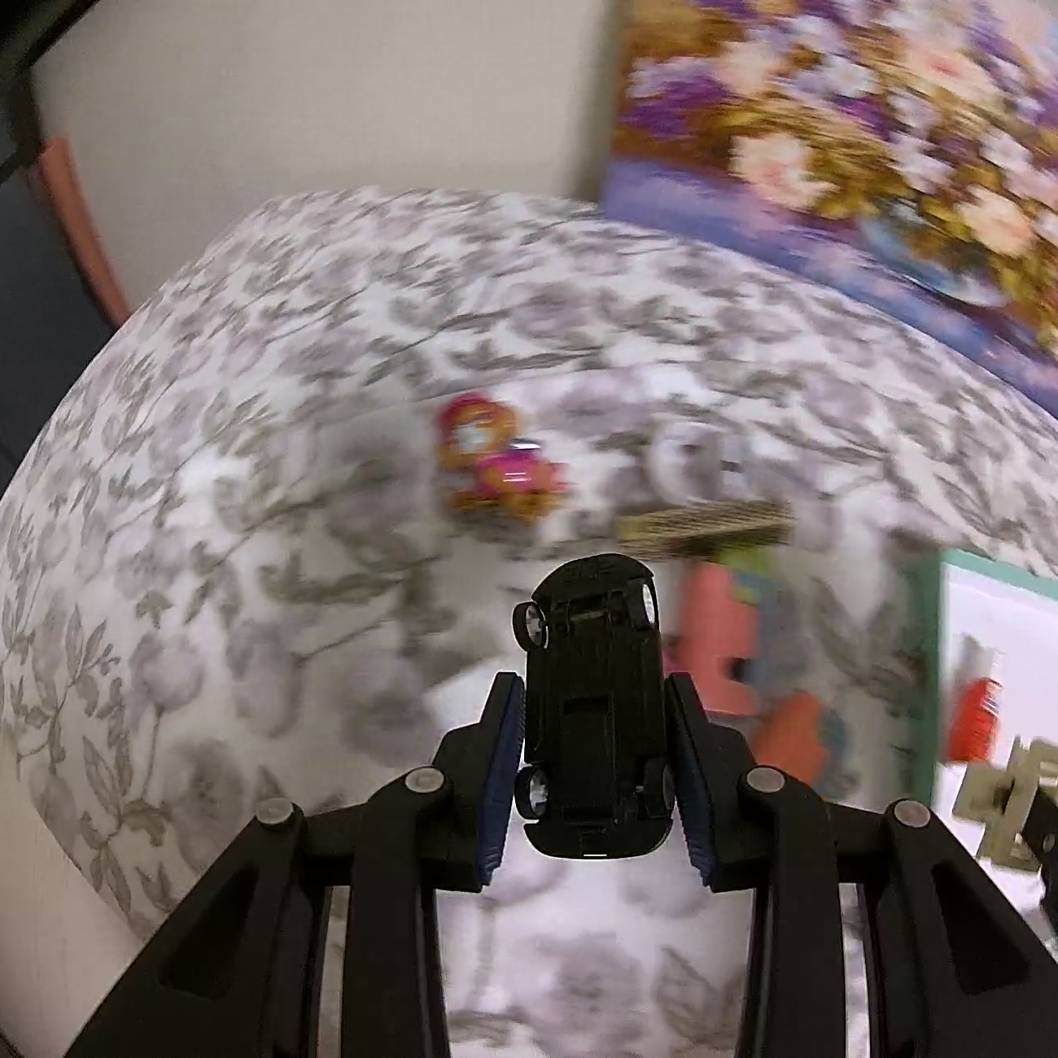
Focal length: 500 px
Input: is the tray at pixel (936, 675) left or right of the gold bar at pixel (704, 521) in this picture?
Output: right
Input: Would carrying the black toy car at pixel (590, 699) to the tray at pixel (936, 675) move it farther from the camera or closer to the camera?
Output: farther
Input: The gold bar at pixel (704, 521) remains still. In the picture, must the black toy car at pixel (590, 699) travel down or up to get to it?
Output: up
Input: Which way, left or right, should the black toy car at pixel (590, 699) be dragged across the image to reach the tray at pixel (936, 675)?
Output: right
